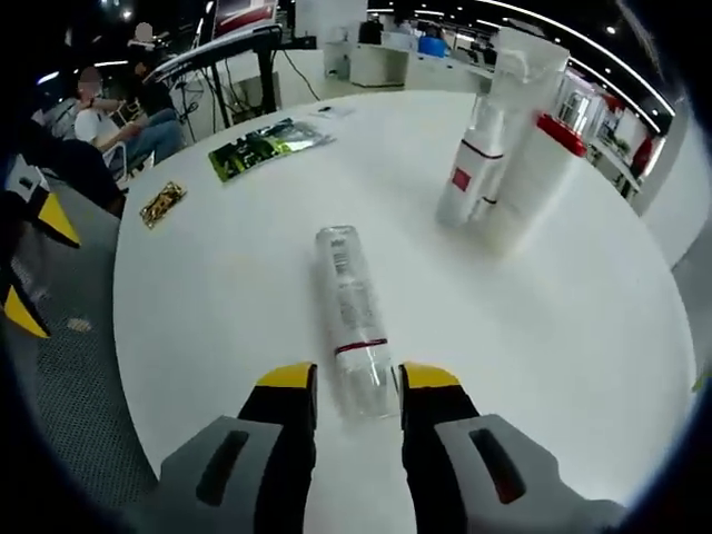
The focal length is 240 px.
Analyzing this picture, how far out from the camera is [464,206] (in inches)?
6.62

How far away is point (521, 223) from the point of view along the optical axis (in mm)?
145

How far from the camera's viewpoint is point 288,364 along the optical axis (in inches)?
5.12

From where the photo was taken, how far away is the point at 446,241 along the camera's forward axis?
192 mm

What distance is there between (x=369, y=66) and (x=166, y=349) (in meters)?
3.83

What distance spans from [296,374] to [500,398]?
0.436 ft

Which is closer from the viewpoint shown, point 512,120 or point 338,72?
point 512,120

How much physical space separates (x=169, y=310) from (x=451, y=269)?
0.23 metres

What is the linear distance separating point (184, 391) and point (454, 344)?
188 millimetres

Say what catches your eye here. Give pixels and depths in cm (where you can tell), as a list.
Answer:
- tall white bottle [480,150]: 13.3 cm
- red-capped bottle [536,184]: 11.9 cm
- white worktop [223,268]: 16.6 cm
- clear bottle [353,322]

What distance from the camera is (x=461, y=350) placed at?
0.14 meters

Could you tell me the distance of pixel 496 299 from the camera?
0.531 feet

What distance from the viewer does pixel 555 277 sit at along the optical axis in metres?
0.18

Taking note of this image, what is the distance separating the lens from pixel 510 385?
0.403 ft

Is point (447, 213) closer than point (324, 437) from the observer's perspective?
No

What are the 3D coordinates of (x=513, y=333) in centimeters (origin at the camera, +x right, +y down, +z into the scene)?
(11.8, 5.4, 14.6)

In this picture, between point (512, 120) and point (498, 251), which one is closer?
point (512, 120)

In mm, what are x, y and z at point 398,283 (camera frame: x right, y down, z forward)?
(29, 15, 167)
